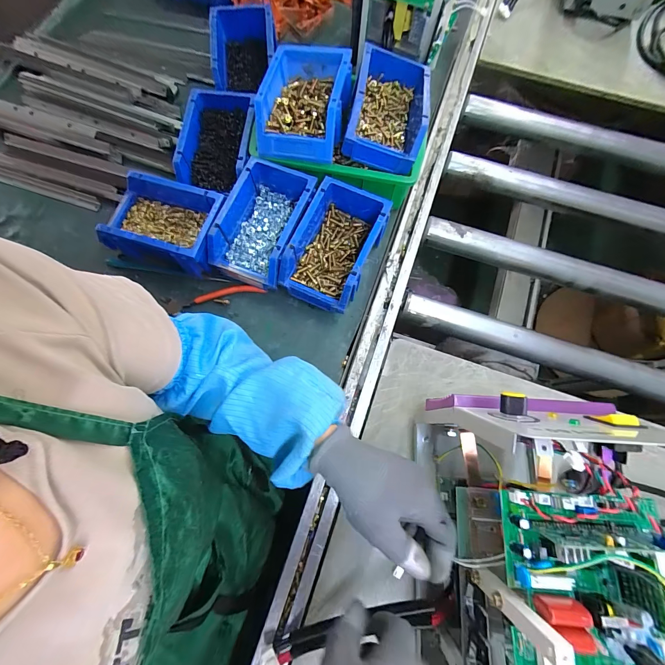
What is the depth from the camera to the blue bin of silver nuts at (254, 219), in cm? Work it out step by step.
Edges: (280, 165), (236, 278)
Real size across the line of sight ≈ 17.3 cm
Apparent size = sqrt((280 - 236)^2 + (278 - 165)^2) = 121 px
Focal length ≈ 310 px
Distance = focal length * real size / apparent size = 310 * 17.3 / 121 = 44.3 cm
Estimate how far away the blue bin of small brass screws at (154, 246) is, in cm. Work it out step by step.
Edges: (96, 226), (207, 257)
Real size across the line of sight ≈ 16.2 cm
Apparent size = sqrt((207 - 96)^2 + (257 - 226)^2) = 115 px
Distance = focal length * real size / apparent size = 310 * 16.2 / 115 = 43.7 cm
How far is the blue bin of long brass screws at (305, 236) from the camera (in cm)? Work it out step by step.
Edges: (358, 188), (305, 302)
Real size across the line of sight ≈ 17.7 cm
Apparent size = sqrt((358 - 305)^2 + (302 - 188)^2) = 126 px
Distance = focal length * real size / apparent size = 310 * 17.7 / 126 = 43.5 cm
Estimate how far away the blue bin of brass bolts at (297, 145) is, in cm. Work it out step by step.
Edges: (300, 45), (300, 161)
Real size across the line of sight ≈ 15.8 cm
Apparent size = 161 - 45 = 116 px
Distance = focal length * real size / apparent size = 310 * 15.8 / 116 = 42.2 cm
